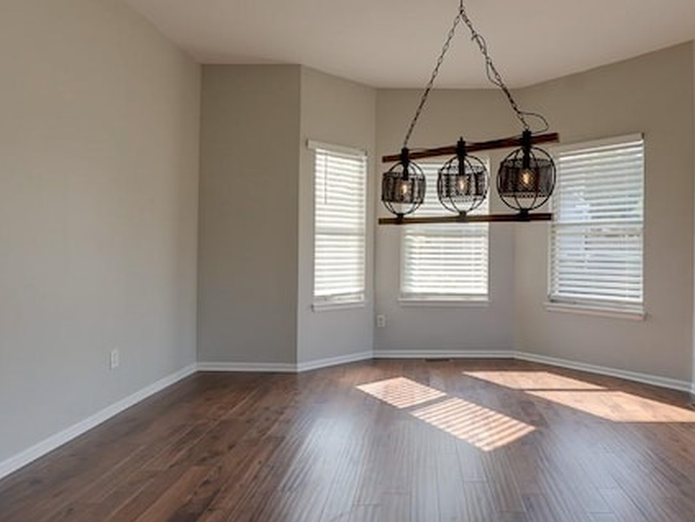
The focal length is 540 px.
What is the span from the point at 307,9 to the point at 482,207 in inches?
102

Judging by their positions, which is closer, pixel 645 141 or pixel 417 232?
pixel 645 141

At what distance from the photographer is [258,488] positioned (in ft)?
8.69

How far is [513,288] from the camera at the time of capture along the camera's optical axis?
527 centimetres

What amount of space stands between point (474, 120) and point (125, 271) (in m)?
3.44

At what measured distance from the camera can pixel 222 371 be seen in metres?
5.01

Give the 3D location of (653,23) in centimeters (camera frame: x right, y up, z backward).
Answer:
(223, 174, -363)

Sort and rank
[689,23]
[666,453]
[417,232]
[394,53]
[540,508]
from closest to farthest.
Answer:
[540,508] < [666,453] < [689,23] < [394,53] < [417,232]

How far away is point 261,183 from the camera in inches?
194

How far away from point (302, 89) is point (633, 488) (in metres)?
3.99

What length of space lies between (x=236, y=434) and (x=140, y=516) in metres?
0.98

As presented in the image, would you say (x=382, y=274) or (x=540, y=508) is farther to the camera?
(x=382, y=274)

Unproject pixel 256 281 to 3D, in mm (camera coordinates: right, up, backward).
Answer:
(-788, -177, -4949)

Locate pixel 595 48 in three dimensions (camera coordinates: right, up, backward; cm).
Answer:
(203, 174, -413)

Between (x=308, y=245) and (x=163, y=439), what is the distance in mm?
2131

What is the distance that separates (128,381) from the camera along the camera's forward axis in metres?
4.05

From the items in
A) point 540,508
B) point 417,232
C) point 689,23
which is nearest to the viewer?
point 540,508

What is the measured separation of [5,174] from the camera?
287 cm

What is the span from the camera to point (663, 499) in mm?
2330

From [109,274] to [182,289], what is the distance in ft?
3.46

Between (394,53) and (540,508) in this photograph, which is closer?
(540,508)

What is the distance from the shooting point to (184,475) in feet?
9.35

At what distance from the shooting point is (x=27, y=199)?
3015 millimetres
